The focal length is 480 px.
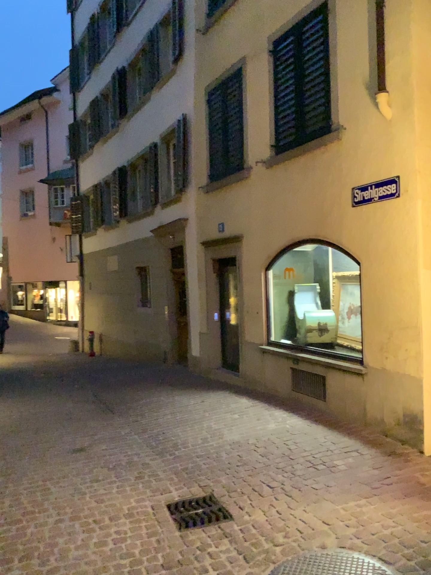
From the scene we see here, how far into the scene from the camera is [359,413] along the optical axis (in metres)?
4.93

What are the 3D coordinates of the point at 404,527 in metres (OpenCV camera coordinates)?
(1.18, 1.54, 2.96)

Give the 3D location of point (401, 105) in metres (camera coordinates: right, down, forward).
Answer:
(1.78, -1.66, 4.51)

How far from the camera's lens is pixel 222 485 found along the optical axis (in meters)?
3.81

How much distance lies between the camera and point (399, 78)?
4512 millimetres

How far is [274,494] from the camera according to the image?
140 inches

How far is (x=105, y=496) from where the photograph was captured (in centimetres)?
368

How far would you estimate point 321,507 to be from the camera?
3.29m

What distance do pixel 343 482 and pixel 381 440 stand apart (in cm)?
113

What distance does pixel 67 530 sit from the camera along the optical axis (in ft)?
10.4

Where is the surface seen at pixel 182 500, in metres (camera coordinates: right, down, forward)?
(-0.25, 1.65, 3.57)

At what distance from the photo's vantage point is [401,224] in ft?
15.0

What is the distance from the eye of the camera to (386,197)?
465 cm

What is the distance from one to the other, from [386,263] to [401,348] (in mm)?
842
